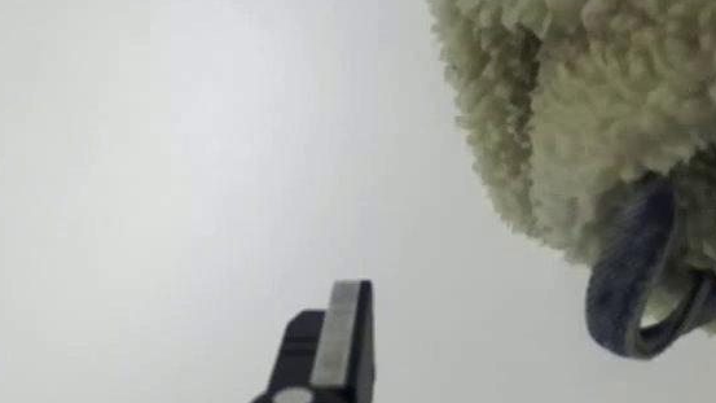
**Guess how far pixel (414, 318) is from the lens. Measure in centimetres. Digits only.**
30.4

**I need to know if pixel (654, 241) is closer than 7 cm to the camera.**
nope

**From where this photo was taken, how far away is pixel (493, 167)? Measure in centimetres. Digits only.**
19.9

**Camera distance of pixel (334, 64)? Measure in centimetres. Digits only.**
29.4

